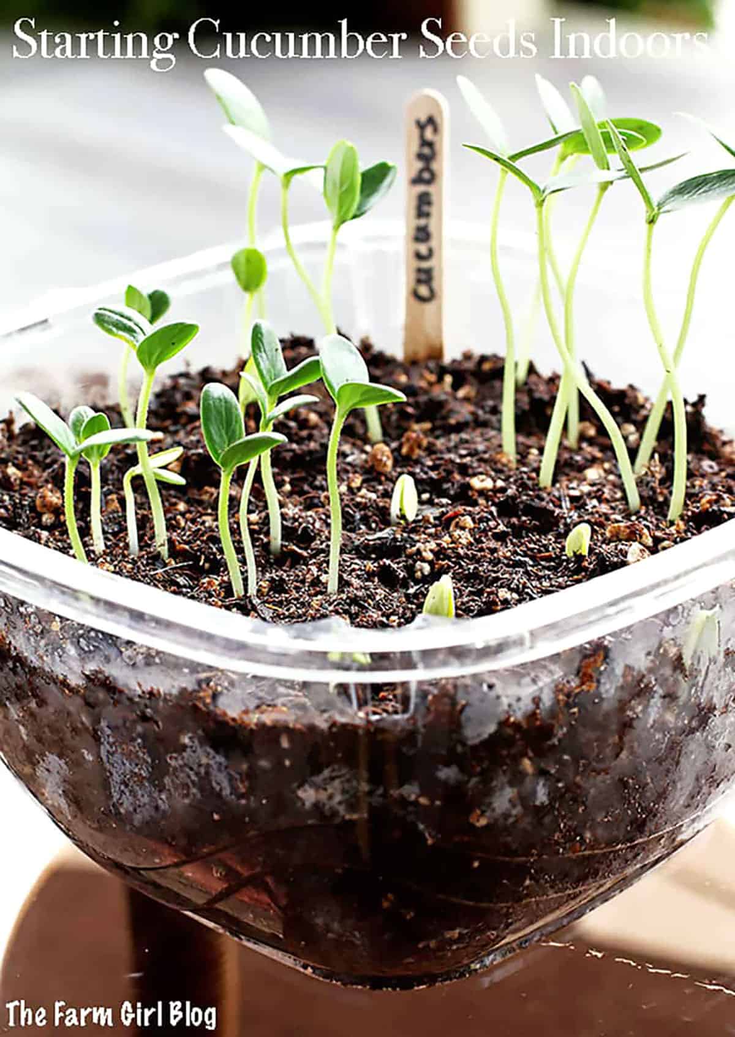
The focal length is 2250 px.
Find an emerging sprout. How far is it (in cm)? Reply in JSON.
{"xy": [346, 399], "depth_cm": 48.7}
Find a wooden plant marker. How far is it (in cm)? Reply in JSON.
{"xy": [424, 225], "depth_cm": 64.5}
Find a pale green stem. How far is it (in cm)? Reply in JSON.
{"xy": [579, 380], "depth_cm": 56.5}
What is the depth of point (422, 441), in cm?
60.6
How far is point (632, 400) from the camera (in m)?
0.630
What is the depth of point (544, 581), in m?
0.525
